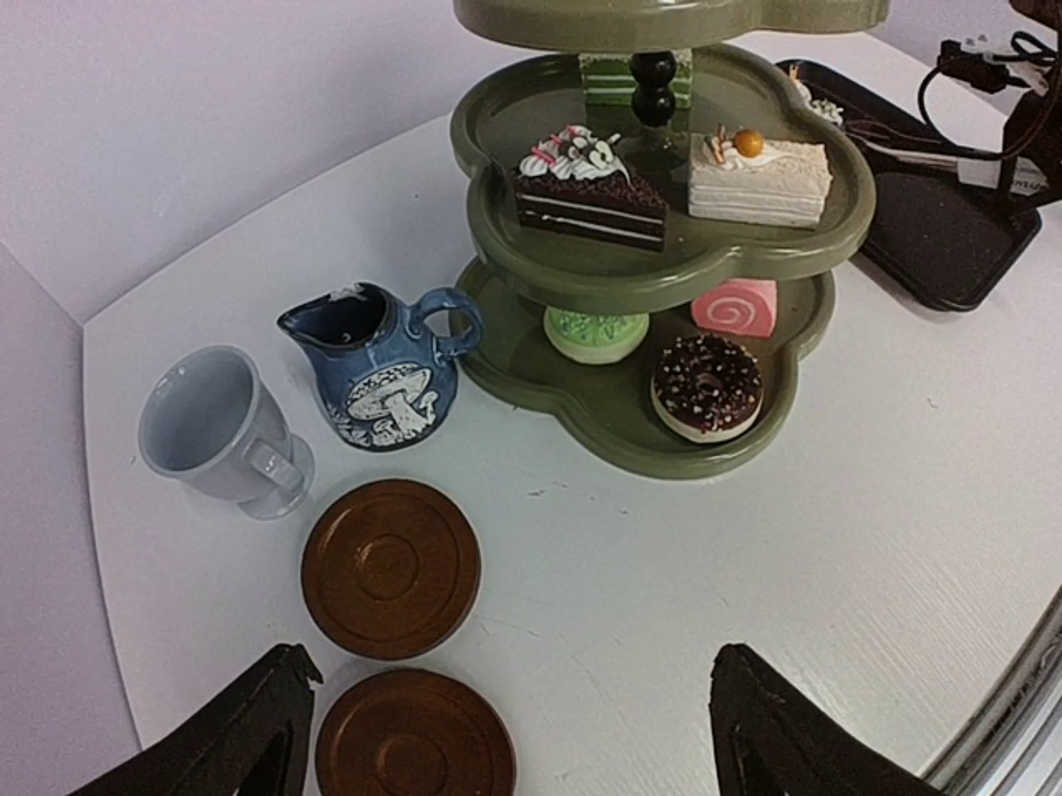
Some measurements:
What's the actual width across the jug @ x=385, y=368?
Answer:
Approximately 10.7 cm
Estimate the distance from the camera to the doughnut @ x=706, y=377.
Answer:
Approximately 32.1 cm
